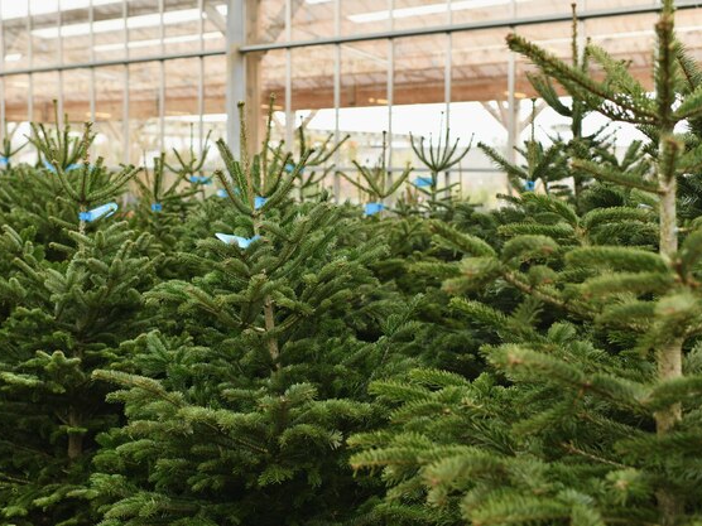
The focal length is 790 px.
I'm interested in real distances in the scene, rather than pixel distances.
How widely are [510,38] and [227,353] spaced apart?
228 cm

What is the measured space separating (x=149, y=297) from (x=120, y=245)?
3.66 ft

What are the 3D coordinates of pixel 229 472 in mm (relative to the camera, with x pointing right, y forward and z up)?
(-557, 3599, -958)

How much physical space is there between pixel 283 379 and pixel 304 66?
31.7 ft

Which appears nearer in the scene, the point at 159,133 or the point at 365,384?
the point at 365,384

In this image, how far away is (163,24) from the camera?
13.8m

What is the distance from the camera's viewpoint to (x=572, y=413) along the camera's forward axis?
6.88ft

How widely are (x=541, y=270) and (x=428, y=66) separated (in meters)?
9.78

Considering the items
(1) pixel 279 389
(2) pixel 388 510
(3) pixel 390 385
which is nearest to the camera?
(3) pixel 390 385

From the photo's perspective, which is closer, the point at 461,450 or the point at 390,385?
the point at 461,450

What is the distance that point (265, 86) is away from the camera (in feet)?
42.8

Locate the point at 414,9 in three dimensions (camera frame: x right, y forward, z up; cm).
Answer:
(93, 1150, 370)

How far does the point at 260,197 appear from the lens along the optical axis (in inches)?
158

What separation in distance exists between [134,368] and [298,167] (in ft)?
4.63

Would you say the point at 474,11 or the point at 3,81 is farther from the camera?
the point at 3,81

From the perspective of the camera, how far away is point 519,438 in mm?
2154

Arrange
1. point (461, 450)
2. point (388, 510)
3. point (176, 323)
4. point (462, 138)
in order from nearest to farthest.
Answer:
point (461, 450), point (388, 510), point (176, 323), point (462, 138)

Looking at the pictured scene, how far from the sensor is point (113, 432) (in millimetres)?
4061

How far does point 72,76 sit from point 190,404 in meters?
13.2

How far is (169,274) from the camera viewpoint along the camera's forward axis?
18.5 feet

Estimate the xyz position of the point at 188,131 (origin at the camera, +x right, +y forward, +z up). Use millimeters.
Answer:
(-2821, 13688, 2283)

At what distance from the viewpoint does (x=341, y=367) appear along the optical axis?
3.55m

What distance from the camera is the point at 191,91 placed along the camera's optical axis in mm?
13649
